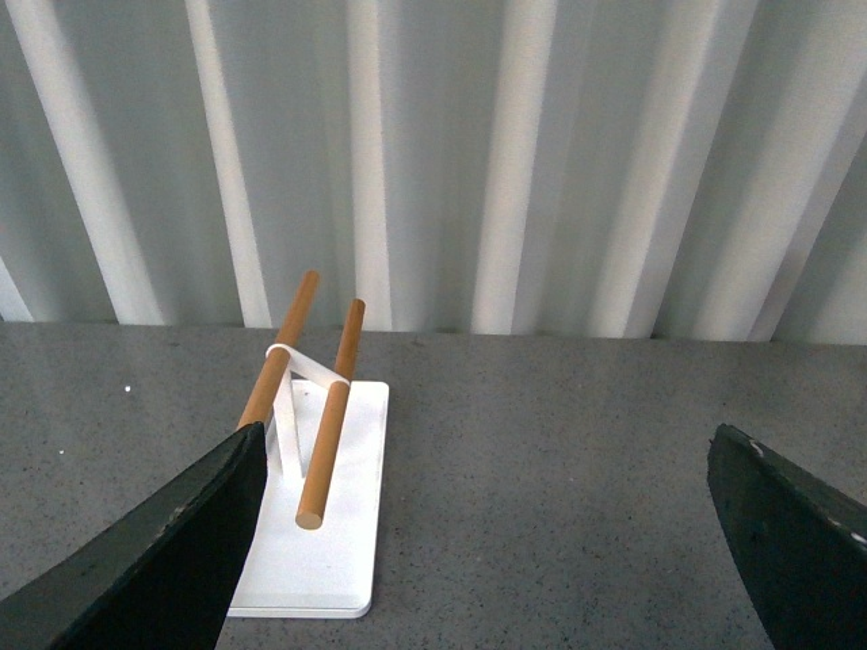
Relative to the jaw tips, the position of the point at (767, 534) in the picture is lower.
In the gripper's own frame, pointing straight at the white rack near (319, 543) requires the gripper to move down.
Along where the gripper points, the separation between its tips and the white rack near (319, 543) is 198 millimetres.
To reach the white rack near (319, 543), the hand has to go left.
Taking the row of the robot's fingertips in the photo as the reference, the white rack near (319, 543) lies below it.
